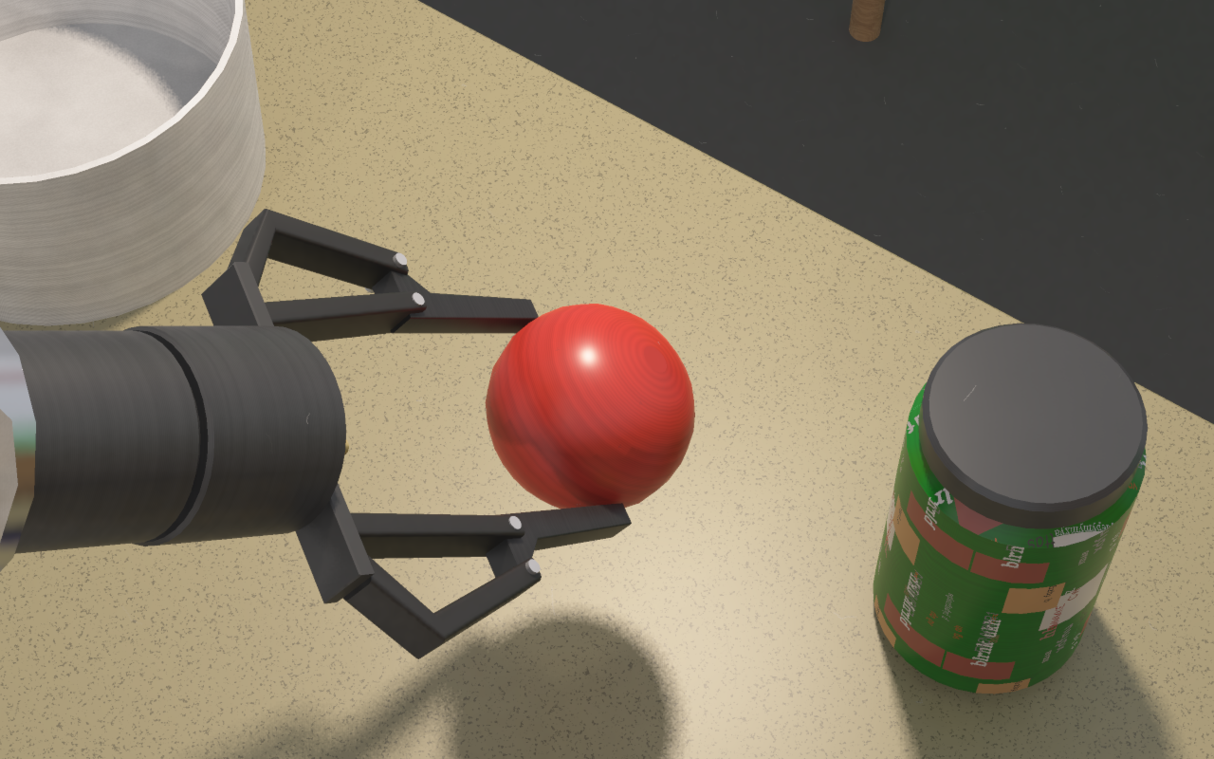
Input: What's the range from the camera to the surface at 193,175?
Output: 883 millimetres
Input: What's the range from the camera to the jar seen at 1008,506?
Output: 717 millimetres
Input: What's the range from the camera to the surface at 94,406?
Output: 570 millimetres
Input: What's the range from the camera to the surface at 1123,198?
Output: 1909 millimetres
